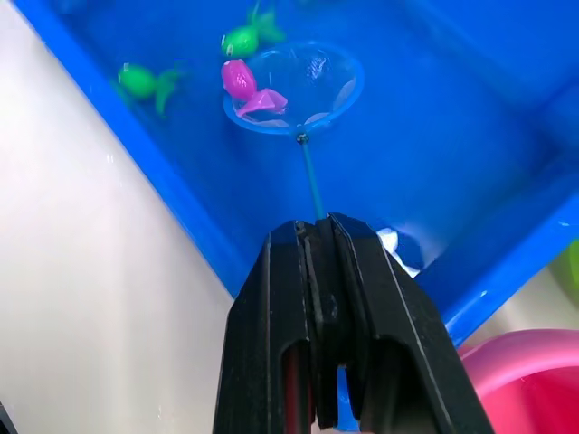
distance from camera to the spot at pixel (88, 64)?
The depth is 15.1 cm.
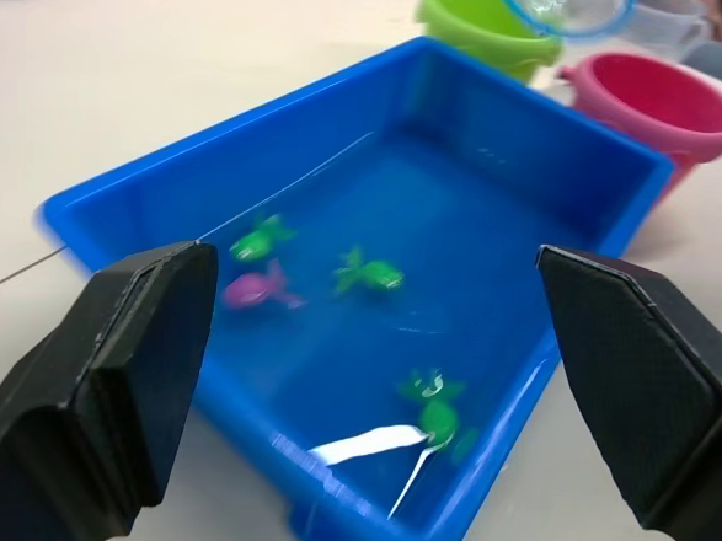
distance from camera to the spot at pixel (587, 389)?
The depth is 8.2 cm.
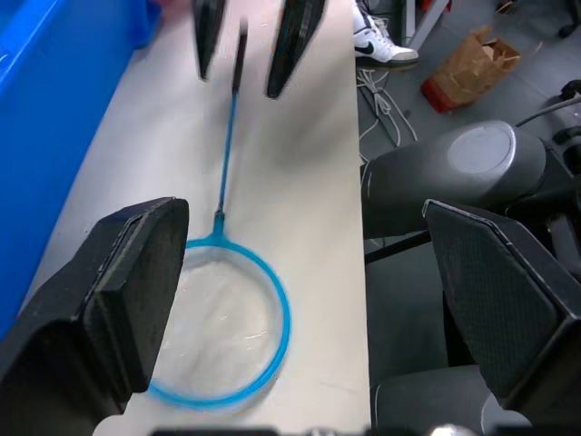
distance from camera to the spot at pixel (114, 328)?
The depth is 6.1 cm.
